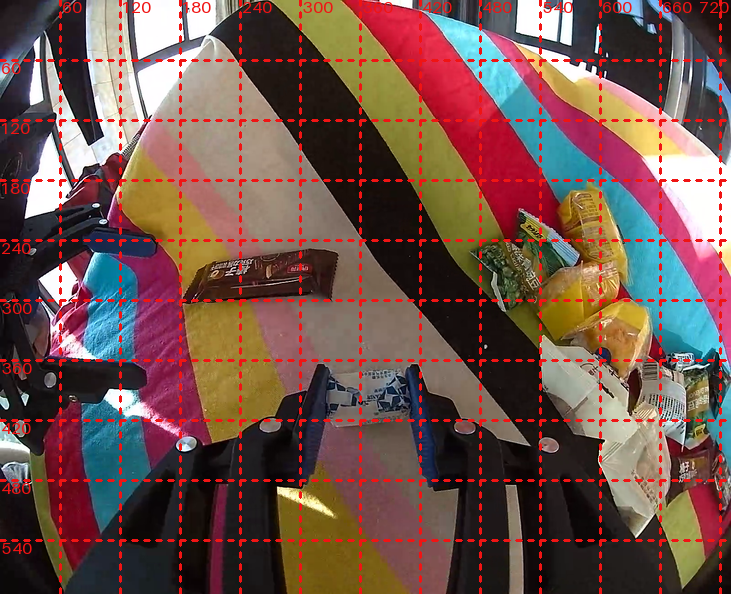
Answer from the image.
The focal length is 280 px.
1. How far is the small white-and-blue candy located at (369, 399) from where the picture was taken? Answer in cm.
11.0 cm
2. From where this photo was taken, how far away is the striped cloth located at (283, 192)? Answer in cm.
16.3 cm
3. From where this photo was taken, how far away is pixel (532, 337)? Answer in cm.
14.6 cm
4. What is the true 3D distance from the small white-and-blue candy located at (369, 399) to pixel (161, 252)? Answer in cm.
18.8 cm
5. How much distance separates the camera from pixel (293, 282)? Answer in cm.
15.8 cm
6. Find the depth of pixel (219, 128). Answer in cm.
13.2 cm
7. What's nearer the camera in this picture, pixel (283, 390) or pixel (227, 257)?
Pixel (283, 390)
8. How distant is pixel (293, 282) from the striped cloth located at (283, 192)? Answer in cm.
5.9 cm
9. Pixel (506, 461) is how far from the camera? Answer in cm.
6.6 cm
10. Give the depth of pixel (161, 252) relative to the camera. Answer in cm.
17.2 cm
